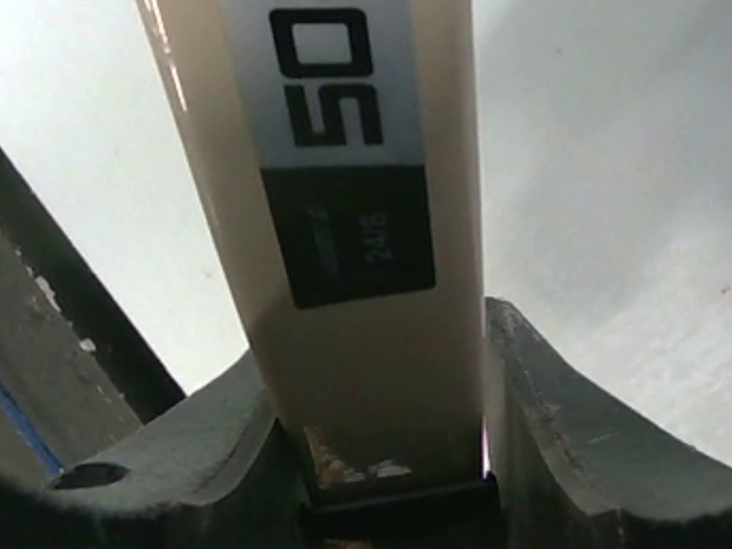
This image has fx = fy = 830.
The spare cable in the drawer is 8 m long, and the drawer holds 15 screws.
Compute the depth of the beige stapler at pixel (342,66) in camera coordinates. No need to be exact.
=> It's 3 inches away.
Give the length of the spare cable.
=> 8 m
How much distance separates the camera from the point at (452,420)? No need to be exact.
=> Roughly 4 inches from the viewpoint.
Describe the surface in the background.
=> It is a plain, pale white-grey surface with a few small specks.
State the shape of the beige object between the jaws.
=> Long, narrow and slightly tapered
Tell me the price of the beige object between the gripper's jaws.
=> Can't tell from the photo
